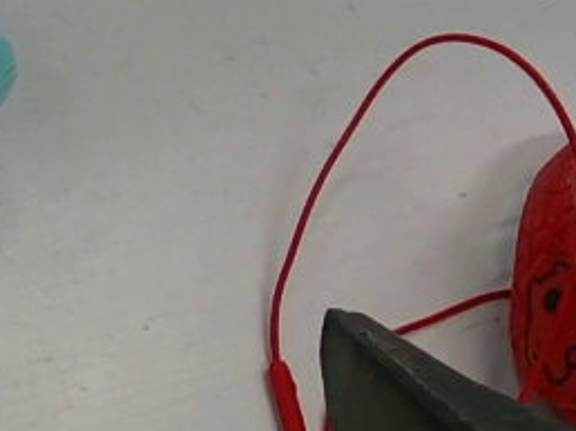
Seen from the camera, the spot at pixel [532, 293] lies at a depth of 354 mm.
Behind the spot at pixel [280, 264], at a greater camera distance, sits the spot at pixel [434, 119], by 73 mm.
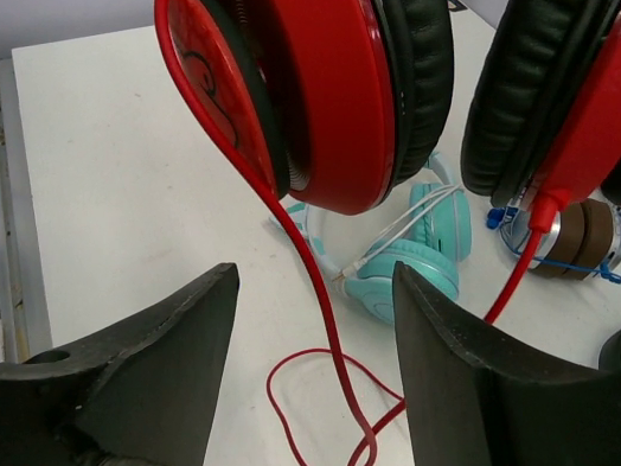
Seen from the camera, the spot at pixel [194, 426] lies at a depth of 107 mm.
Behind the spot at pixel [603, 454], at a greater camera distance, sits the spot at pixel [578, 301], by 399 mm.
